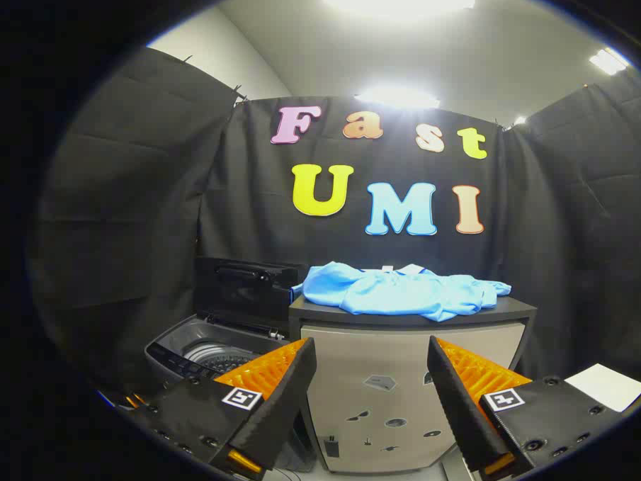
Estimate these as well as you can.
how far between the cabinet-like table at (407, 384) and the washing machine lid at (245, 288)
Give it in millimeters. roughly 517 mm
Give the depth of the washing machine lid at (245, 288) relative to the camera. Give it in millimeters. Somewhere near 649 mm.
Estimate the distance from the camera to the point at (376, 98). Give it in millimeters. Close to 1211 mm.
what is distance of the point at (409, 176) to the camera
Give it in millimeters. I'd estimate 1117 mm.
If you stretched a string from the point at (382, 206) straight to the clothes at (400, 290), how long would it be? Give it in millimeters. My estimate is 860 mm.
